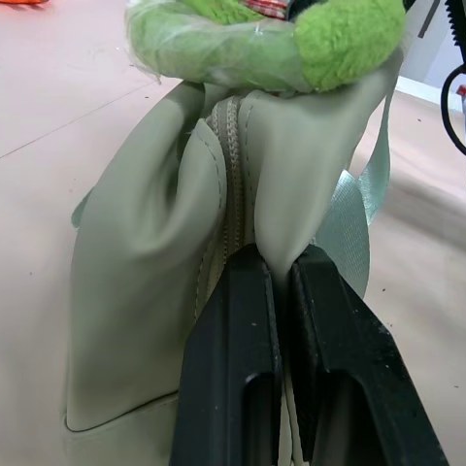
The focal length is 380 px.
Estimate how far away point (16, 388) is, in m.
0.173
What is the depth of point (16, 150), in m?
0.306
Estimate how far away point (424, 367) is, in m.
0.230
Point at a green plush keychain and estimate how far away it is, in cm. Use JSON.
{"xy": [221, 43], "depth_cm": 9.7}
